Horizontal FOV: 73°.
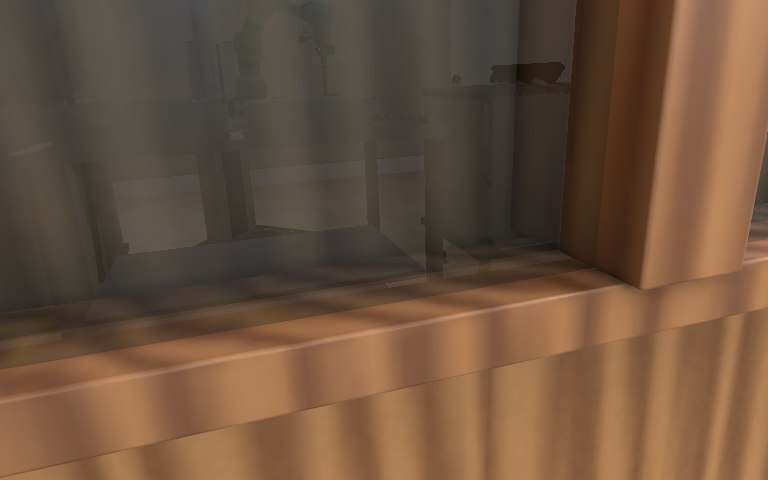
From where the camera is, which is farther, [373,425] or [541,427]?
[541,427]

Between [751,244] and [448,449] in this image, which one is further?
[448,449]

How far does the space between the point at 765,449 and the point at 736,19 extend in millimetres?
455

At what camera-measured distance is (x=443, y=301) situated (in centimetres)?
22.6

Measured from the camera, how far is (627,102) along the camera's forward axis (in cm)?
22.2

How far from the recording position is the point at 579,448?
405 mm

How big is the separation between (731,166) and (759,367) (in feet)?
1.040

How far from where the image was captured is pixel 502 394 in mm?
365

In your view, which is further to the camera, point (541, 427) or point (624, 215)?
point (541, 427)

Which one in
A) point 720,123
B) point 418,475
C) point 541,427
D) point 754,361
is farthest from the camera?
point 754,361

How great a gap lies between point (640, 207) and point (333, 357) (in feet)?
0.474

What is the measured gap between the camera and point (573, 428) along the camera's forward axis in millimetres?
397

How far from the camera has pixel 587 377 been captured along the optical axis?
38.6 centimetres

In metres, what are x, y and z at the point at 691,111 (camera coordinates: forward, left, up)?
(0.209, -0.124, 0.052)

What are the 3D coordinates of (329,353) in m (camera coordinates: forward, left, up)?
(0.199, 0.021, -0.044)

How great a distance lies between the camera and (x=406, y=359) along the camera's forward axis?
211 millimetres

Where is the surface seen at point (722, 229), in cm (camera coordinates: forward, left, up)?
(23.3, -15.2, 0.5)

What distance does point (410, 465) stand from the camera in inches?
14.03

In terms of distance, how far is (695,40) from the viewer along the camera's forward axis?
0.200 meters

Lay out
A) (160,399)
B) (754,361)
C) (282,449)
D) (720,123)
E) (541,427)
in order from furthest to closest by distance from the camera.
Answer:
(754,361) → (541,427) → (282,449) → (720,123) → (160,399)

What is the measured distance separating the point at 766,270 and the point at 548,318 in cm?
13.0

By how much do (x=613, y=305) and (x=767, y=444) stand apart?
387mm

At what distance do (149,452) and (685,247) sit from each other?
0.980 feet
